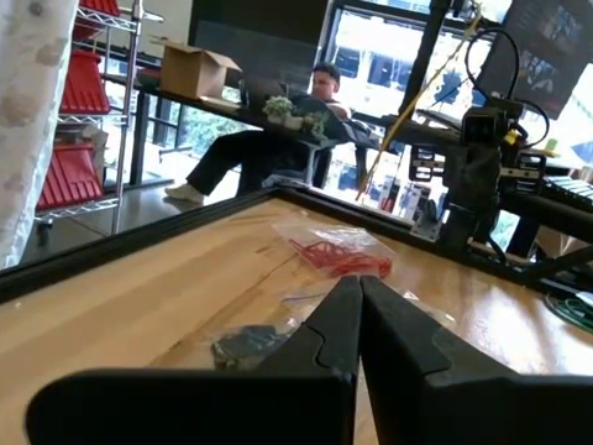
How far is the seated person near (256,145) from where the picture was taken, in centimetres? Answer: 266.6cm
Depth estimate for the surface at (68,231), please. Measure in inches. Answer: 91.8in
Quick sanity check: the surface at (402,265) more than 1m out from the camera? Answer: no
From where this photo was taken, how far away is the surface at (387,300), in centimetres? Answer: 8.5cm
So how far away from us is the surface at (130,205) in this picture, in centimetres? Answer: 295.4cm
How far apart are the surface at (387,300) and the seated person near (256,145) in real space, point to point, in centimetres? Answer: 264.8cm
